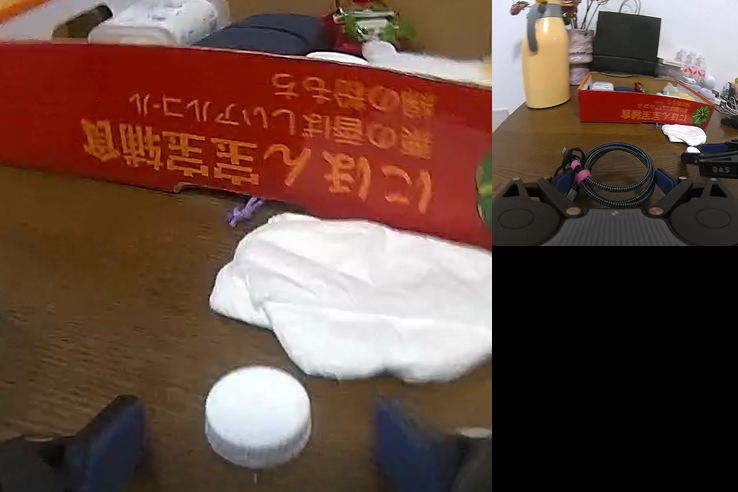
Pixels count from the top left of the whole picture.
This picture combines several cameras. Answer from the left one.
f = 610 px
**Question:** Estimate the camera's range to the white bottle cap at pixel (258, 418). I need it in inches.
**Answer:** ~6.3 in

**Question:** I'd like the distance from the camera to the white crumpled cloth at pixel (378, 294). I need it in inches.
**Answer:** ~7.8 in

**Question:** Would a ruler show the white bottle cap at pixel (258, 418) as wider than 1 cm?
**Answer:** yes

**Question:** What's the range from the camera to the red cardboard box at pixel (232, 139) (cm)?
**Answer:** ~23.5 cm

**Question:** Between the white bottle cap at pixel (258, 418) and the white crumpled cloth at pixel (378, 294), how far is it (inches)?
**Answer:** ~2.5 in

